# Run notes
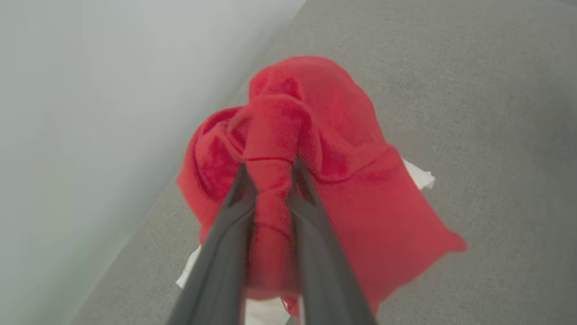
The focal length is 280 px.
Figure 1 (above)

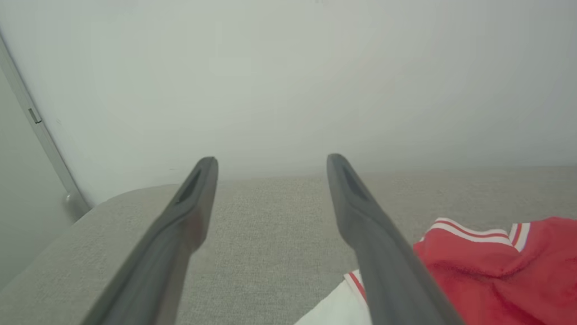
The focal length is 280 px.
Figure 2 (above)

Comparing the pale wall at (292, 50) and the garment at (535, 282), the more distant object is the pale wall.
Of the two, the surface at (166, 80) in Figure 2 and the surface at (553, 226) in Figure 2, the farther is the surface at (166, 80) in Figure 2.
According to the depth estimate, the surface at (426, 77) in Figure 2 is 19.8 inches from the camera.
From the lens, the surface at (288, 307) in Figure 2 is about 9.4 inches away.
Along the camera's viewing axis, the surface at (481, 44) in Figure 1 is 16.4 inches out.
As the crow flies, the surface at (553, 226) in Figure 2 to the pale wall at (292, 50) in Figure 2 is 17.2 inches.
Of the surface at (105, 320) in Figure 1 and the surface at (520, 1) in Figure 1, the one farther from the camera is the surface at (520, 1) in Figure 1.
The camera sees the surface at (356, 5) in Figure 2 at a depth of 18.0 inches.
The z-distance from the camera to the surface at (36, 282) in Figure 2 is 11.9 inches.
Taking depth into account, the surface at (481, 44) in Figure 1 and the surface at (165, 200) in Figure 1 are 21.0 inches apart.
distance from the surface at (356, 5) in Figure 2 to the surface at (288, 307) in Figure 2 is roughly 18.4 inches
